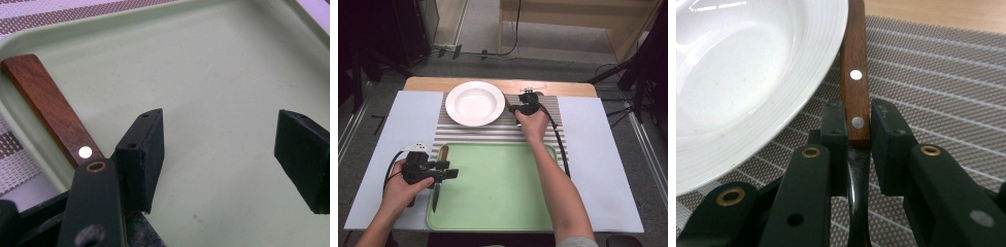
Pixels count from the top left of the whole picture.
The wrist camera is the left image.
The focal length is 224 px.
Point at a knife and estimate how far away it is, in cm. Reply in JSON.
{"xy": [51, 110], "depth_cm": 10.7}
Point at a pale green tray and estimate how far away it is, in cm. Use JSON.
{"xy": [247, 62], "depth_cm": 22.1}
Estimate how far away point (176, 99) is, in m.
0.16
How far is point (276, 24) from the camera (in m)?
0.29
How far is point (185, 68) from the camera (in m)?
0.18
